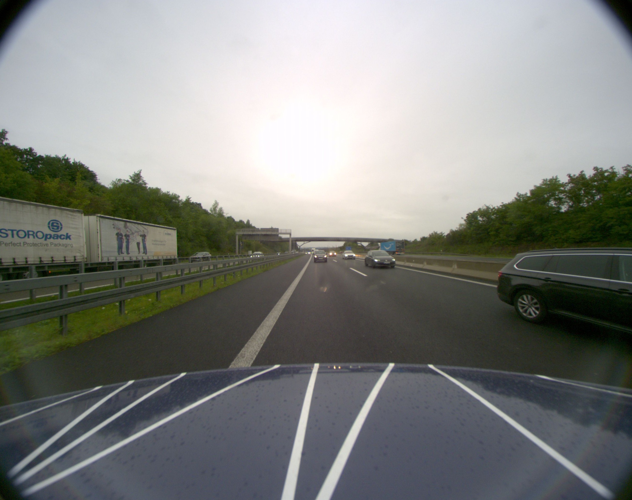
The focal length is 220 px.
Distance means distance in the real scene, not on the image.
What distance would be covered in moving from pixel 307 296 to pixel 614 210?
37.7 m

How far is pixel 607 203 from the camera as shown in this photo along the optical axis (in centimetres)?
2552

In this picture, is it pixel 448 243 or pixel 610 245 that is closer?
pixel 610 245

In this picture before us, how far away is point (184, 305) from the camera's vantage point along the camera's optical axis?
7.42 metres

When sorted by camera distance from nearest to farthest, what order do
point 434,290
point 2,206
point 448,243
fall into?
point 434,290 → point 2,206 → point 448,243

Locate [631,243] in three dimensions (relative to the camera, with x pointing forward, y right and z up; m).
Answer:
(22.06, 31.19, 0.91)

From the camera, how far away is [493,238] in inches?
1594

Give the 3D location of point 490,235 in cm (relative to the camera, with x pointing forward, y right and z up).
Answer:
(4268, 3337, 325)

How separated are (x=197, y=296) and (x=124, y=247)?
1272 centimetres

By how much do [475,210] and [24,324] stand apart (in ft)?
193

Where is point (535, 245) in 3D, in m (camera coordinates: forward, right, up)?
(32.12, 31.54, 0.94)

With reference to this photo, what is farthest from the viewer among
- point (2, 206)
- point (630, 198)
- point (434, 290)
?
point (630, 198)

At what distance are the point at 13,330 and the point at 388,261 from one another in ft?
59.2

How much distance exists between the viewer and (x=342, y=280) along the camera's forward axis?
12.2m

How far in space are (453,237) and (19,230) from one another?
208 feet

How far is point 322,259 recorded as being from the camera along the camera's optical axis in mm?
30434

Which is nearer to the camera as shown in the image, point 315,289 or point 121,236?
point 315,289

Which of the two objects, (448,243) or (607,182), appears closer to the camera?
(607,182)

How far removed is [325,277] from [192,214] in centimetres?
4450

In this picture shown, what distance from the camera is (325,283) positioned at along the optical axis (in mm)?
11265

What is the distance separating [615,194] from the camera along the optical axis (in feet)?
80.3

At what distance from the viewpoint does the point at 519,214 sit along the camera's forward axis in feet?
110

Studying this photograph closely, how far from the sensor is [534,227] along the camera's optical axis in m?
32.0
